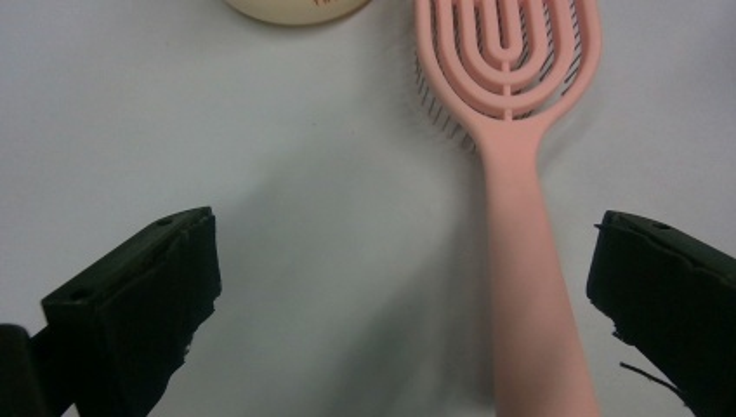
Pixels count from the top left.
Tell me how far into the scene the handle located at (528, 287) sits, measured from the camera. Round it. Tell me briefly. Estimated at 5 inches.
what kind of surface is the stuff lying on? It's lying on a plain, smooth white or light grey surface.
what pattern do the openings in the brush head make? They form nested, curved U-shaped loops.
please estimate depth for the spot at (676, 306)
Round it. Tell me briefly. Roughly 3 inches.
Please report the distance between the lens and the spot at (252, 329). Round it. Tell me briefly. 6 inches, roughly.
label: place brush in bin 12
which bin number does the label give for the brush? The label says bin 12.
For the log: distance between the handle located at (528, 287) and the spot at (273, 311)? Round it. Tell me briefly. 4 inches or so.
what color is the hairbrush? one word Pink
